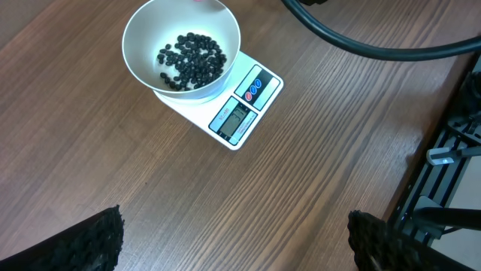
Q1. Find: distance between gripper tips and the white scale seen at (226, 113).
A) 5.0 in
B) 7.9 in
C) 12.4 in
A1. C

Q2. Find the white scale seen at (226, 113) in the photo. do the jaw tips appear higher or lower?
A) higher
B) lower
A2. B

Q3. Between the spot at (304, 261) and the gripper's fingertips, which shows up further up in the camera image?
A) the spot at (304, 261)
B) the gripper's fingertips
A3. B

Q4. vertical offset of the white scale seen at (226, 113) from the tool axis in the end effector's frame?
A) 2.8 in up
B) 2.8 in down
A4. B

